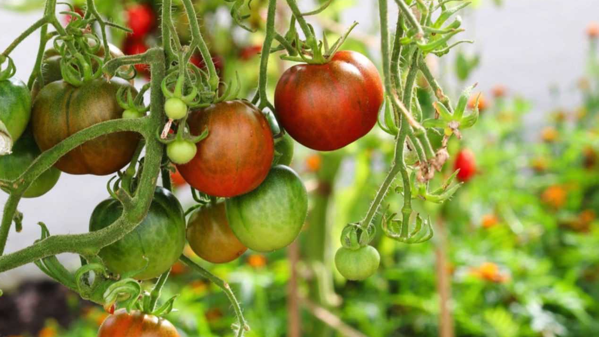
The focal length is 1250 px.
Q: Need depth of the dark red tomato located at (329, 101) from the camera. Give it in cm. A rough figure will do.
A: 63 cm
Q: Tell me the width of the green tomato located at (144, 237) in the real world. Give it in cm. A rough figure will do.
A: 5 cm
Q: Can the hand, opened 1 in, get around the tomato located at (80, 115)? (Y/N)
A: N
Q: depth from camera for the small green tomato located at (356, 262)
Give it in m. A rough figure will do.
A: 0.62 m
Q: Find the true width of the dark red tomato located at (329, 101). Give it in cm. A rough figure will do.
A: 6 cm
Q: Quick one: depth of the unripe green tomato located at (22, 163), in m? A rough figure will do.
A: 0.65 m
